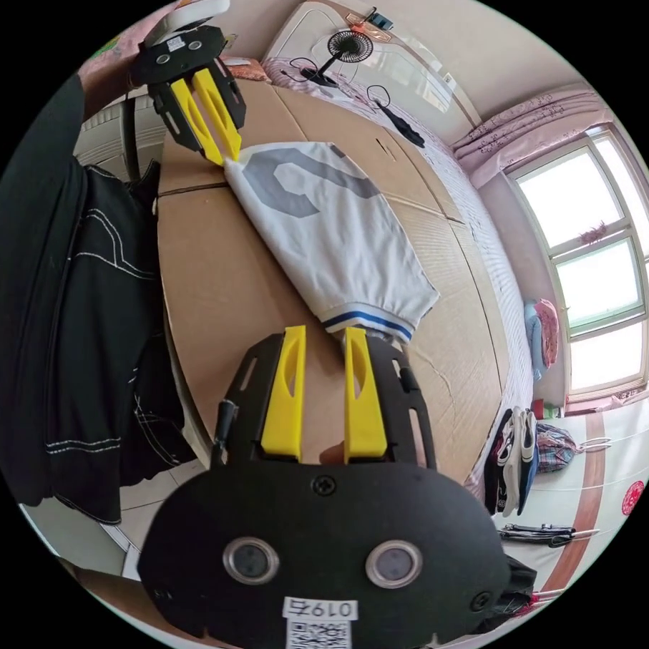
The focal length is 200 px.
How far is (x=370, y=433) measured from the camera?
6.3cm

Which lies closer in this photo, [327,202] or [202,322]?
[202,322]

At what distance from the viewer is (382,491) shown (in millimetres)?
41

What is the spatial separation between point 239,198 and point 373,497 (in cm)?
31.3

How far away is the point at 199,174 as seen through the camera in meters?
0.22

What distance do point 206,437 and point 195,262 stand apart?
0.629ft

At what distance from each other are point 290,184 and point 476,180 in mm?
2713

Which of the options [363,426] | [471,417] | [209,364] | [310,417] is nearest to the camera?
[363,426]

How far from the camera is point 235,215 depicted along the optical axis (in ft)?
0.76

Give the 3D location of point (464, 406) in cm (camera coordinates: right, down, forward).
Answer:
(34.2, 19.6, 39.7)

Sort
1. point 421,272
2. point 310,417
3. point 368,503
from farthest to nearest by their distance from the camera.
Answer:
point 421,272 → point 310,417 → point 368,503

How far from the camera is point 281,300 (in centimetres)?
23.7

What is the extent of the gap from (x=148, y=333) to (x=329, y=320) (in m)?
0.20

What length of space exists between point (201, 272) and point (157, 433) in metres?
0.18

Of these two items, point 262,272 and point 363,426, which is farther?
point 262,272

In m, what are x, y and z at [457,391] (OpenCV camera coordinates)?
(0.308, 0.153, 0.390)

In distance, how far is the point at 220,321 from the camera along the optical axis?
0.20 meters

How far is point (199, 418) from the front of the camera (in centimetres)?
16.6

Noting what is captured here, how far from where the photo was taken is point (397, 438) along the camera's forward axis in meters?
0.06

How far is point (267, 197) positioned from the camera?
24.1 centimetres

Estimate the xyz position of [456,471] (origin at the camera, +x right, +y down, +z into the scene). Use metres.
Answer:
(0.325, 0.354, 0.346)

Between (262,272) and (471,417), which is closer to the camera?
(262,272)

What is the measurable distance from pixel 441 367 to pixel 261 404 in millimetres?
405
